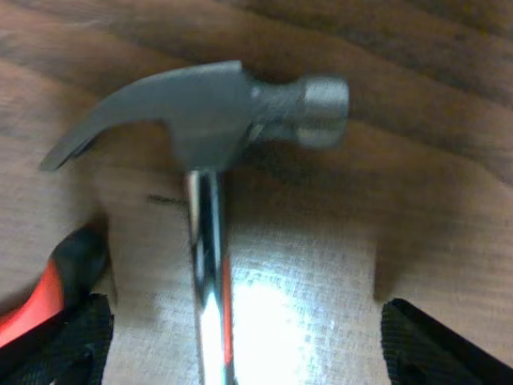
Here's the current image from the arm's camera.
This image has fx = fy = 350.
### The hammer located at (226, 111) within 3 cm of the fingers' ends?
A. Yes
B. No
B.

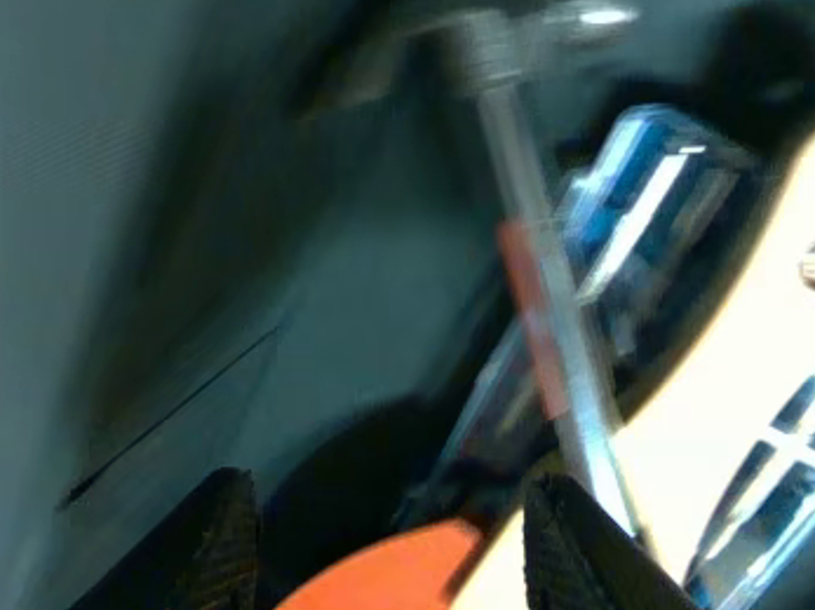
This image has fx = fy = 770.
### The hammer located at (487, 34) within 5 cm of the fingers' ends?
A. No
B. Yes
A.

